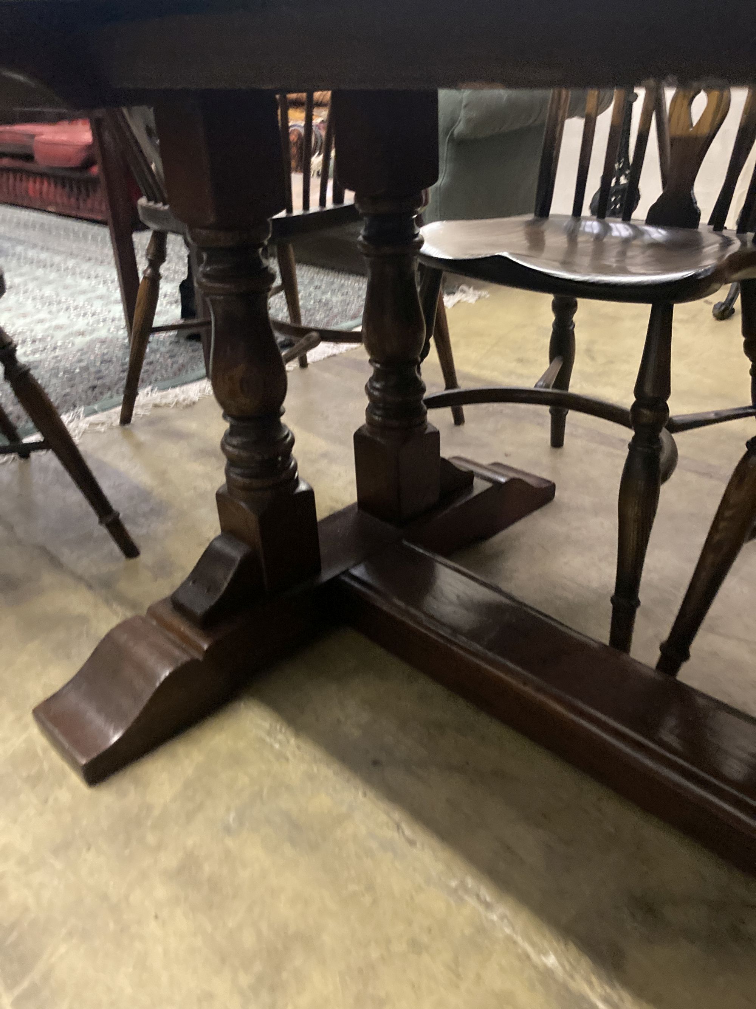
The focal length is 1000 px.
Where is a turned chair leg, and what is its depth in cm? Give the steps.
Pixel: (642, 474)
Endpoints: (621, 650), (663, 305)
Apparent size = sqrt((663 - 621)^2 + (650 - 305)^2) = 348 px
True size ≈ 41.0 cm
Distance = focal length * true size / apparent size = 1000 * 41.0 / 348 = 117.8 cm
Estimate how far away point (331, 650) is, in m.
1.323
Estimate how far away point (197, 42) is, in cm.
88.2
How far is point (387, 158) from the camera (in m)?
1.213
